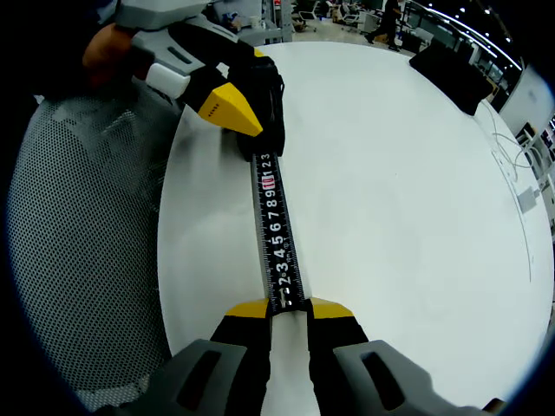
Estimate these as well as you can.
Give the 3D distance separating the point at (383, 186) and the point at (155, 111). Approximately 307 mm.
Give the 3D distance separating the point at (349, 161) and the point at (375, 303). Approximately 130 mm.
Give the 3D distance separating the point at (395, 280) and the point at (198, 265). Approximately 163 mm.
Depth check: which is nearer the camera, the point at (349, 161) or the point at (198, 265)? The point at (198, 265) is nearer.
